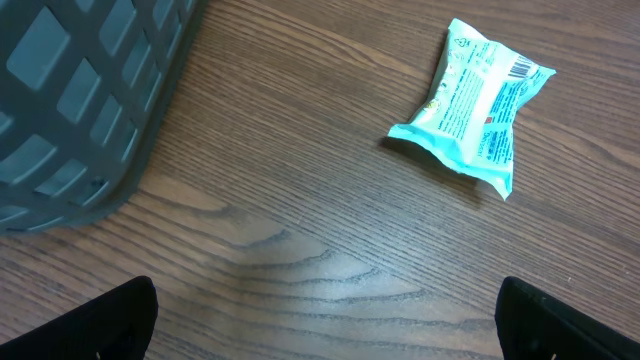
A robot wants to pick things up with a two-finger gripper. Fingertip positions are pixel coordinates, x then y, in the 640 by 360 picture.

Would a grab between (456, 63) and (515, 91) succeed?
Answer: No

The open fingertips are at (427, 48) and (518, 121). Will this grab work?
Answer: Yes

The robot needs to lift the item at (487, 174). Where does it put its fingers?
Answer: [[417, 76], [519, 131]]

